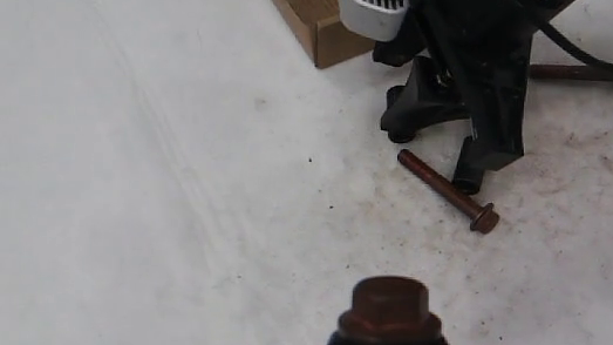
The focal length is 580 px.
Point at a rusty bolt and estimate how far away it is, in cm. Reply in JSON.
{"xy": [389, 313], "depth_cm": 10.4}
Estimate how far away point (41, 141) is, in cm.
35.4
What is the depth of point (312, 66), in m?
0.395
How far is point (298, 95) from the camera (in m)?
0.383
